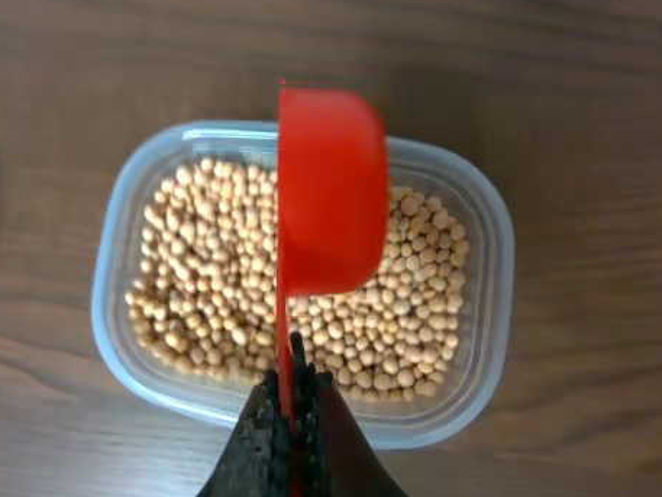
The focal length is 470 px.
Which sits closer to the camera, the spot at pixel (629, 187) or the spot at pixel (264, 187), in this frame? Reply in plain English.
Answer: The spot at pixel (264, 187) is closest.
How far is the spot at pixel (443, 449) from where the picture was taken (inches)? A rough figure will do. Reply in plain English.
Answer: I'd say 10 inches.
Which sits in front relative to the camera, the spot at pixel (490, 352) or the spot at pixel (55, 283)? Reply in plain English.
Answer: The spot at pixel (490, 352), I think.
